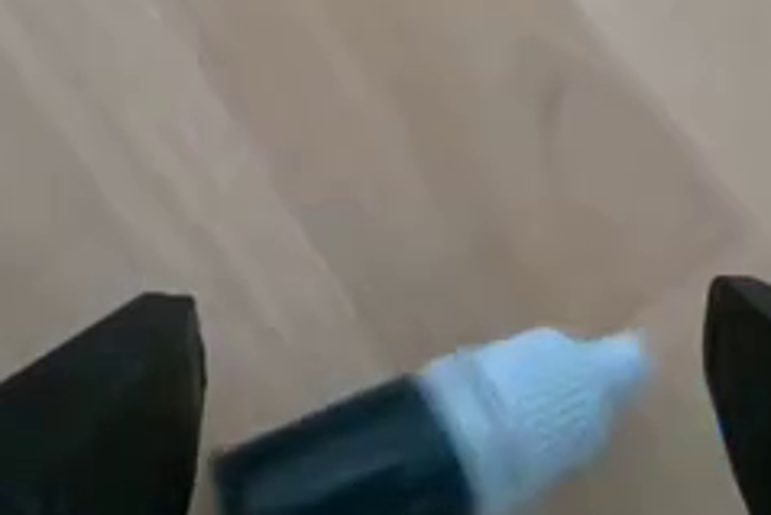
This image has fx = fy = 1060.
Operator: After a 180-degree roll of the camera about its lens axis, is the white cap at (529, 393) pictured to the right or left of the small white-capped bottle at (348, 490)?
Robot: left
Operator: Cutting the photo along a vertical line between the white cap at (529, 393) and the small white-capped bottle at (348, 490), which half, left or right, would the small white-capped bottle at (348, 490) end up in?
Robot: left
